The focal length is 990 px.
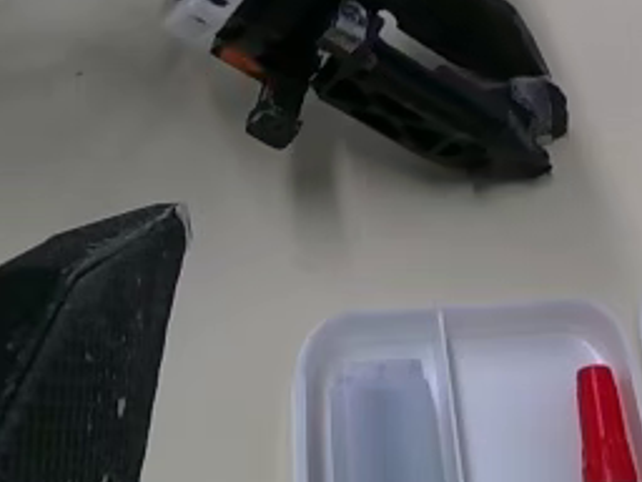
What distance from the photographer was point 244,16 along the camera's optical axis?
250 mm

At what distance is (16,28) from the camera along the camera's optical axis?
33.0cm

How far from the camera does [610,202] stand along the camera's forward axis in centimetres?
29.7

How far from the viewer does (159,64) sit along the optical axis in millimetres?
323

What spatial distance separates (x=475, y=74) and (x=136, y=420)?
220 millimetres

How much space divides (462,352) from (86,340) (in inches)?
7.98

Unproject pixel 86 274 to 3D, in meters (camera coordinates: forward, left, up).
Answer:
(0.082, 0.018, -0.002)

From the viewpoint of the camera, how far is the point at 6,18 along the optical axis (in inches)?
13.07

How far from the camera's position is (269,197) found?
0.981 ft

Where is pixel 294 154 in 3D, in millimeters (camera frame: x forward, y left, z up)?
(306, 7, 27)

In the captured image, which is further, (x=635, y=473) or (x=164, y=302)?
(x=635, y=473)

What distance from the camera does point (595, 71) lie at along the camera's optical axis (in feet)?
1.054

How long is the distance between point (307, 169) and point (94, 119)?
0.224 feet

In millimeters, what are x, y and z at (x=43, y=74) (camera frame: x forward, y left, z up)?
(321, 87, 54)

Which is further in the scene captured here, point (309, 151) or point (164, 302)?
point (309, 151)

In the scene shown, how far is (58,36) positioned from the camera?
12.93 inches

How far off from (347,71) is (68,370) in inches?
7.42

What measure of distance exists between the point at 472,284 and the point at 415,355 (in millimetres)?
28

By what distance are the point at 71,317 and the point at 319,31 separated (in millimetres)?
183

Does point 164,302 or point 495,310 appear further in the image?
point 495,310

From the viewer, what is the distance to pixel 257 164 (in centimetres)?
30.4
